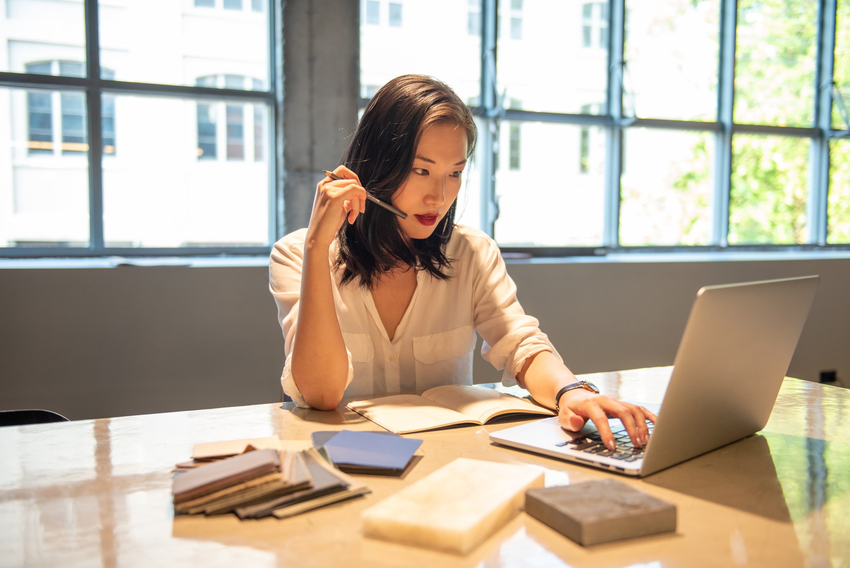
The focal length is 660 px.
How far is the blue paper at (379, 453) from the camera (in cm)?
95.6
